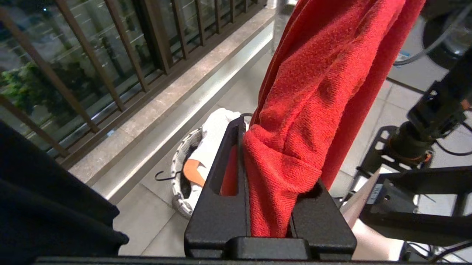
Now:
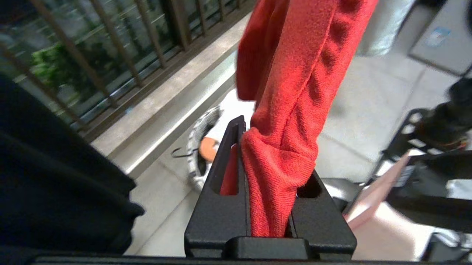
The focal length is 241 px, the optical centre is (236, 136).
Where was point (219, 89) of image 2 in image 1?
[201, 110]
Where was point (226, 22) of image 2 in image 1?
[206, 46]
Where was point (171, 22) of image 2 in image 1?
[152, 45]
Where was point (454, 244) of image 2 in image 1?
[426, 253]
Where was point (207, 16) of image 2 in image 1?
[187, 40]
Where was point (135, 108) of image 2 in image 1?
[116, 132]
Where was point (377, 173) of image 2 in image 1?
[354, 189]
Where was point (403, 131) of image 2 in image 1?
[376, 147]
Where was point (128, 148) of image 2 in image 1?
[109, 172]
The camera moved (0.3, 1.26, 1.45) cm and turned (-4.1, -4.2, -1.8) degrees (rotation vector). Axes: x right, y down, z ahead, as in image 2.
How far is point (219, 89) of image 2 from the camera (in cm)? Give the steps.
In image 1: (201, 110)
Lens distortion: small
Without the rotation = (201, 110) rotated by (4.1, 4.2, 1.8) degrees = (220, 92)
Shift in y = 92 - 89 = 3 px, too small to triangulate
Depth by eye ≈ 125.8 cm
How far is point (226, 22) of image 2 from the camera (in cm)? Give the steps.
In image 1: (206, 46)
Lens distortion: small
Without the rotation = (206, 46) rotated by (4.1, 4.2, 1.8) degrees = (226, 26)
Shift in y = 26 - 22 = 4 px, too small to triangulate
Depth by eye ≈ 112.5 cm
